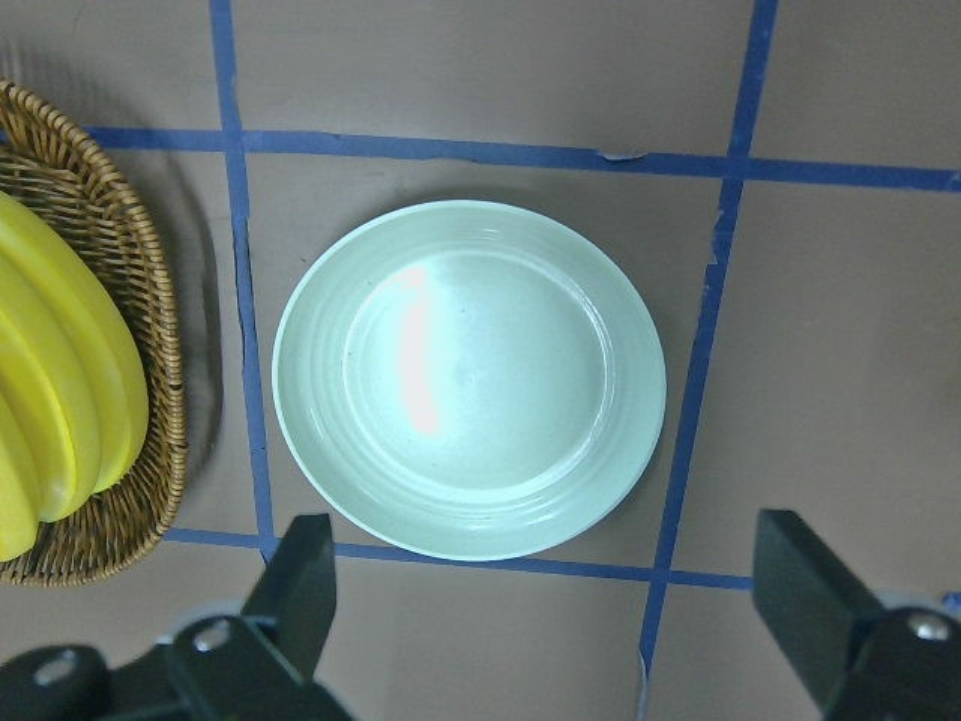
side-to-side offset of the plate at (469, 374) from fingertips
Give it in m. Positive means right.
-0.028

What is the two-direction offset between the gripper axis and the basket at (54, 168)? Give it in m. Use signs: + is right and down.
-0.226, -0.091

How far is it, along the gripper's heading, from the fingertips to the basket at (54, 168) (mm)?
195

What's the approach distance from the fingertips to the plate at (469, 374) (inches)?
8.2

